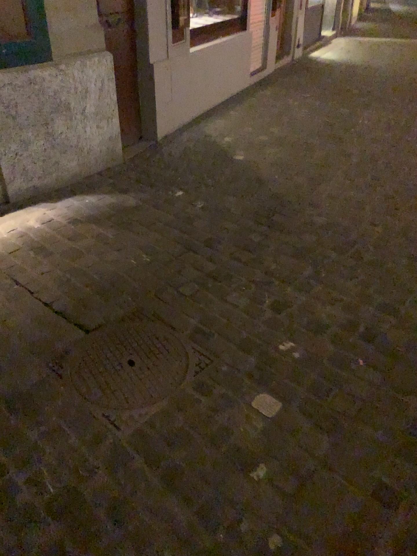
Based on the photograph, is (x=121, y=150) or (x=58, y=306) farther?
(x=121, y=150)

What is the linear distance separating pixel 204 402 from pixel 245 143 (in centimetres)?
303

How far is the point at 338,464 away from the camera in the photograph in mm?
1488

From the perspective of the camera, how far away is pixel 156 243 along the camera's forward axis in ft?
8.65

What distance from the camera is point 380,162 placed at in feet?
12.9

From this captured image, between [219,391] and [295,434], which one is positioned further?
[219,391]

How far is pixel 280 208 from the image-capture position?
122 inches

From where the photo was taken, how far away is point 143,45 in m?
3.66

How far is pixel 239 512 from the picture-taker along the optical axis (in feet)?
4.41

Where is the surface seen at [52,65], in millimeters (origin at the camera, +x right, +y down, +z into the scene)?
(-972, -1293, 2881)

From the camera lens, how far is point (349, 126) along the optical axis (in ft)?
16.0

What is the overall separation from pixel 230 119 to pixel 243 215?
86.9 inches

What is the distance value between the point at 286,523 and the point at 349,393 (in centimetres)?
59

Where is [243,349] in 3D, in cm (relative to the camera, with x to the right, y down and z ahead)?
(15, 33, 193)

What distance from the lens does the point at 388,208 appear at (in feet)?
10.3

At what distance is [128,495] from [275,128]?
4017 millimetres

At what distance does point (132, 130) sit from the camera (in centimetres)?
370

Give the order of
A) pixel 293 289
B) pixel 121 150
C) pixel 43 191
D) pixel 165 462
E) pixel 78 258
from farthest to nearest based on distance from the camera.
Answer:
pixel 121 150 → pixel 43 191 → pixel 78 258 → pixel 293 289 → pixel 165 462

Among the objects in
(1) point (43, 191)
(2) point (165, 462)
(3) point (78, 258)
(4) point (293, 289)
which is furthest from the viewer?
(1) point (43, 191)

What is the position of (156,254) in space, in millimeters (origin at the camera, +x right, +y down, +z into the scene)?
(-282, -99, 2539)

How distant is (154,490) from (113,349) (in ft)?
2.16

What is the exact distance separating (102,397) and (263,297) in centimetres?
92

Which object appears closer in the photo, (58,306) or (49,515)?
(49,515)
